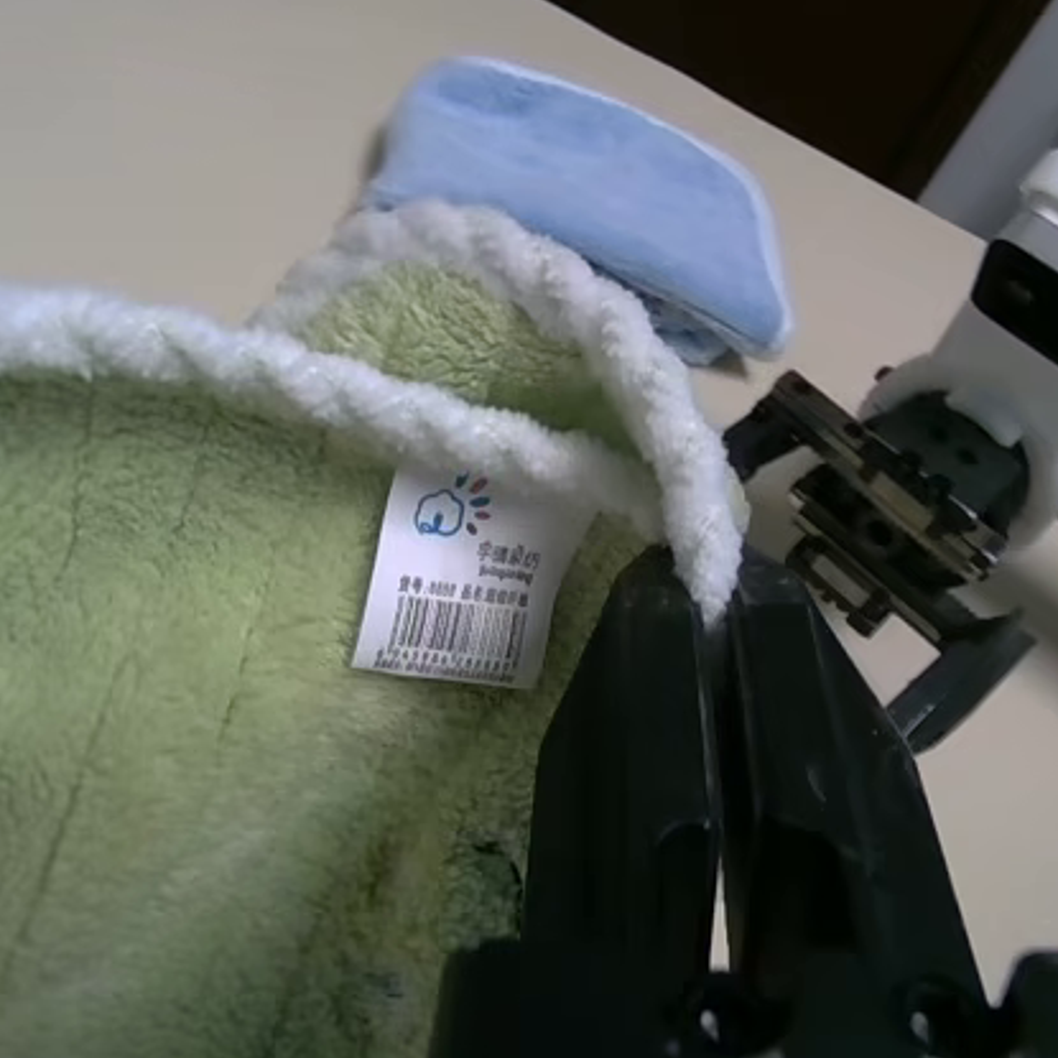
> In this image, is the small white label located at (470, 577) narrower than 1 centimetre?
no
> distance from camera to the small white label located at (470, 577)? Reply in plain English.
Along the camera's viewing axis, the small white label located at (470, 577) is 14.2 centimetres out.
